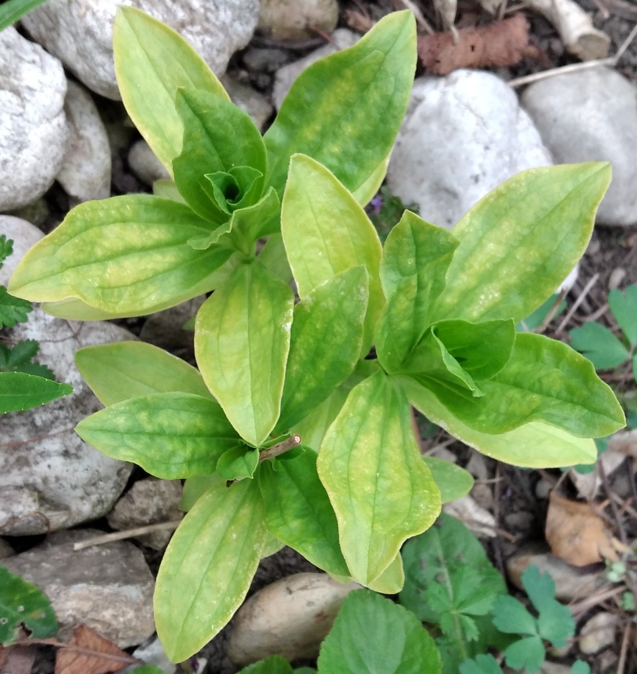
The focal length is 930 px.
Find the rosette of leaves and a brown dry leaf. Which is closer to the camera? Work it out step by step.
Rosette of leaves: pixel (317, 334), depth ≈ 28.8 cm
Brown dry leaf: pixel (478, 47), depth ≈ 40.0 cm
Comparison: 28.8 < 40.0
Closer to the camera: rosette of leaves
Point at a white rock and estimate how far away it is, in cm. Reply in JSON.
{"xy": [460, 144], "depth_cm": 38.1}
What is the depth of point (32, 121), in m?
0.325
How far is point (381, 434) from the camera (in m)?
0.293
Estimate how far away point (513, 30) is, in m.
0.406
